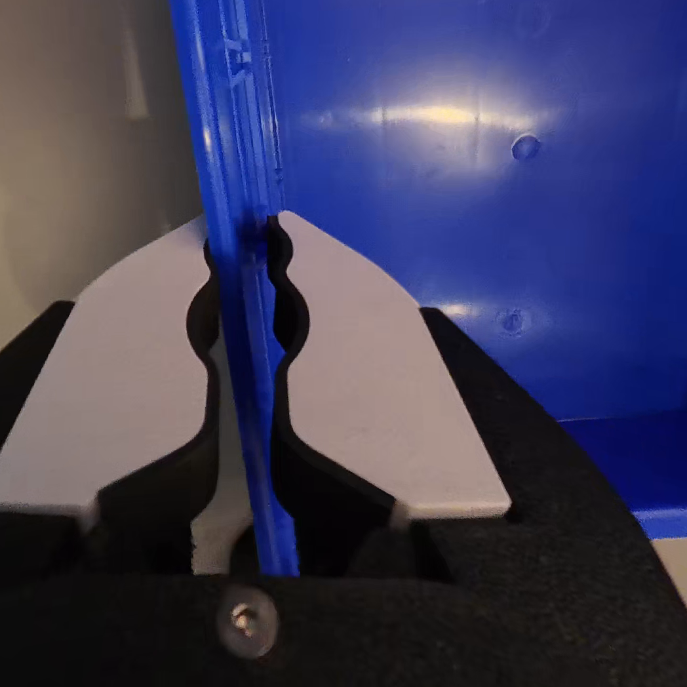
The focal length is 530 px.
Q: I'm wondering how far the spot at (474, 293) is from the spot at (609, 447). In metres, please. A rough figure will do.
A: 0.09 metres
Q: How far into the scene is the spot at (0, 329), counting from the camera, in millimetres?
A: 217 millimetres
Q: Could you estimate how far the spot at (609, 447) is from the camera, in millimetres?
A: 255 millimetres
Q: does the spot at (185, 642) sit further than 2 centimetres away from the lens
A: Yes
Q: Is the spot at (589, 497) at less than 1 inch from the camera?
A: No
